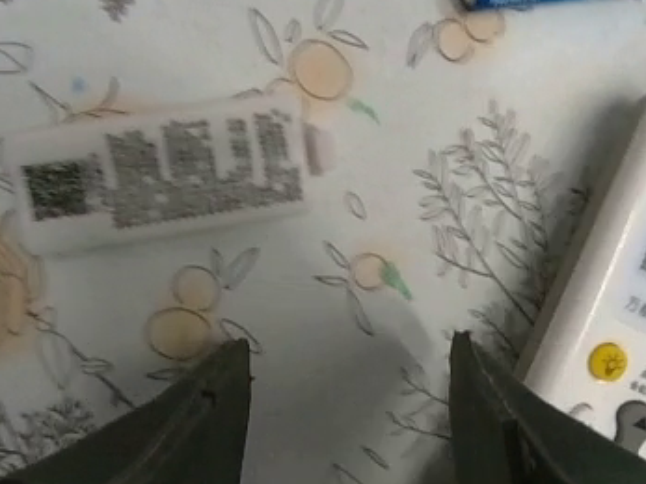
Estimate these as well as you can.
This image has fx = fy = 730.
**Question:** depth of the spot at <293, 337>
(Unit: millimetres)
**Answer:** 155 mm

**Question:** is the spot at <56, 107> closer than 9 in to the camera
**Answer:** yes

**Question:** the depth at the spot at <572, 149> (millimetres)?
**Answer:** 162 mm

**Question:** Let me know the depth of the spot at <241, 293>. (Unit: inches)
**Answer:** 6.0 in

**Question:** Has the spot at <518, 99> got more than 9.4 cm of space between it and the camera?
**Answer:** yes

